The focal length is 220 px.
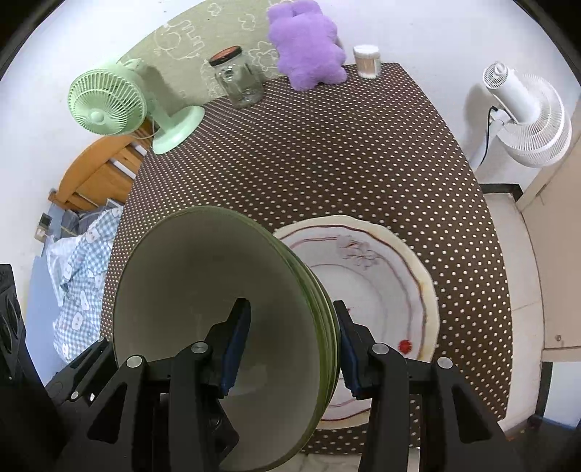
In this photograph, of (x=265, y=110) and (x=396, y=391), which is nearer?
(x=396, y=391)

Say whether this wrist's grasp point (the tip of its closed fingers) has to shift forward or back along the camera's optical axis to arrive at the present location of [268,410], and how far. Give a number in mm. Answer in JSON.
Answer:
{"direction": "back", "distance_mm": 35}

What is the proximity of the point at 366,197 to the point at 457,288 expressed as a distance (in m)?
0.156

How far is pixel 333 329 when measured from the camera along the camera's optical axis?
0.082 metres

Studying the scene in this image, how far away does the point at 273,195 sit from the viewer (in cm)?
30.4

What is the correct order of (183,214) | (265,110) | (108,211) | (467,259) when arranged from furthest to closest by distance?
(108,211), (265,110), (467,259), (183,214)

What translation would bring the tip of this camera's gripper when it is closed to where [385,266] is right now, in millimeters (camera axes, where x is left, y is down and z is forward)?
(-83, -20, 54)

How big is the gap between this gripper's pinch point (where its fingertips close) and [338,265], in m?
0.098

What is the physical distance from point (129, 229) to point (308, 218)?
38.9cm

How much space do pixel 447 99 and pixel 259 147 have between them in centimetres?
59.4

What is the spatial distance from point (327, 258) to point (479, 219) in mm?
209

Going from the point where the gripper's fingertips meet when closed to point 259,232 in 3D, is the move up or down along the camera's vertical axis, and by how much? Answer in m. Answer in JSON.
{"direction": "up", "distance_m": 0.042}

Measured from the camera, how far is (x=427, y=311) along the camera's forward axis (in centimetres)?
16.2

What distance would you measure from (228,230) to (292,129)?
319 mm

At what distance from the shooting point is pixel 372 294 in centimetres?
20.2

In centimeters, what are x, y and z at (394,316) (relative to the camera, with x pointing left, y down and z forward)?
(-9.4, 6.1, 17.8)

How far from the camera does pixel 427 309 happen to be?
16.2 cm

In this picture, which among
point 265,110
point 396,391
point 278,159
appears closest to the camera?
point 396,391

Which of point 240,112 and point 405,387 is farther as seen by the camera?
point 240,112

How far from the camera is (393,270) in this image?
177 mm

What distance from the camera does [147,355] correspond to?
0.105 metres

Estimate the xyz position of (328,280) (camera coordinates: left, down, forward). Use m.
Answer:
(-0.038, 0.031, 0.215)

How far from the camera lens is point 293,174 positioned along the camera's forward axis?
308mm

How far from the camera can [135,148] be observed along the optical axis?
23.92 inches

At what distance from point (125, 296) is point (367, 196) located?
0.873 ft

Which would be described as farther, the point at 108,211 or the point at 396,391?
the point at 108,211

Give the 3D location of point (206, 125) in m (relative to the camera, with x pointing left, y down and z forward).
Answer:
(0.191, -0.285, 0.440)
